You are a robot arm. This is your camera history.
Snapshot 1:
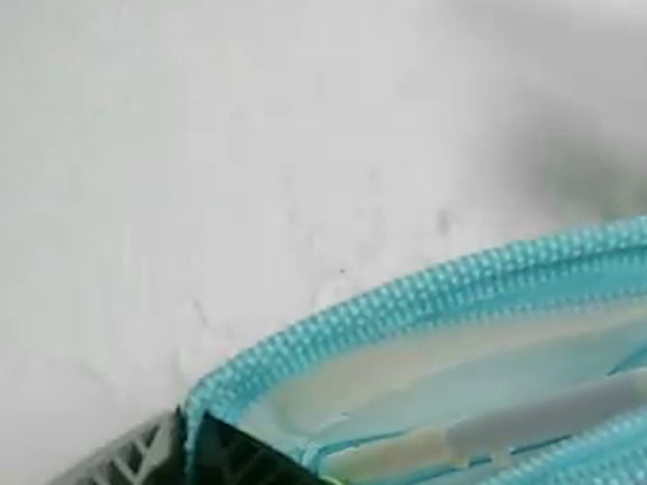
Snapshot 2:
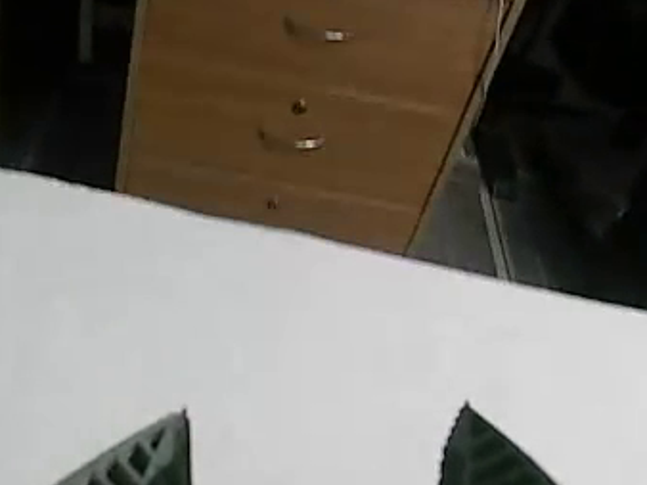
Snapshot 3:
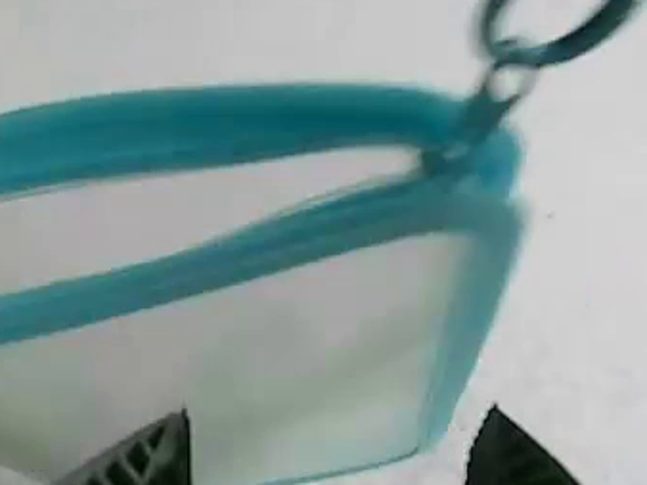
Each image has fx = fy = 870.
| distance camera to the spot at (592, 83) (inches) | 18.1 |
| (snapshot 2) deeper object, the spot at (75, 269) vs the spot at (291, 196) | spot at (291, 196) |
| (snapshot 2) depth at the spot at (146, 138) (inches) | 51.4 |
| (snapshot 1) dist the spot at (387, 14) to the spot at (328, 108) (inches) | 2.5 |
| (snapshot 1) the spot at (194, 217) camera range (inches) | 15.8 |
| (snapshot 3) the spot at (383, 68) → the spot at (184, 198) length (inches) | 4.8 |
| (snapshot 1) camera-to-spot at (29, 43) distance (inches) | 19.2 |
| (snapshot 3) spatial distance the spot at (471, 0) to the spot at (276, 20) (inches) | 4.2 |
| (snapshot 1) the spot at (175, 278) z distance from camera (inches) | 15.2 |
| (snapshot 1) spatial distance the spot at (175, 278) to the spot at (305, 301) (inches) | 2.4 |
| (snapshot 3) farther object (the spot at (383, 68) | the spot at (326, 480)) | spot at (383, 68) |
